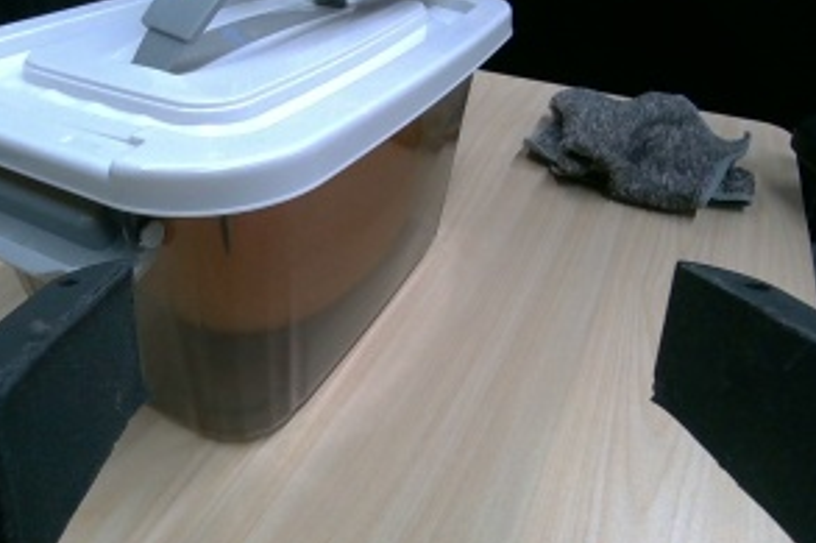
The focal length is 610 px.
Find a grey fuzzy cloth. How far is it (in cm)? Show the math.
Location: (633, 146)
Edge pixels: (537, 131), (732, 163)
Size in pixels = √((732 − 537)² + (163 − 131)²) = 198 px
Physical size ≈ 13.1 cm
Depth = focal length × physical size ÷ size in pixels = 610 × 13.1 ÷ 198 = 40.4 cm
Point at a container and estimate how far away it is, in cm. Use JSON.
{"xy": [199, 126], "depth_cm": 18.0}
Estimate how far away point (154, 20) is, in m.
0.21
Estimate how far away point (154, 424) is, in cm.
24.8
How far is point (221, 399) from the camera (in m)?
0.23
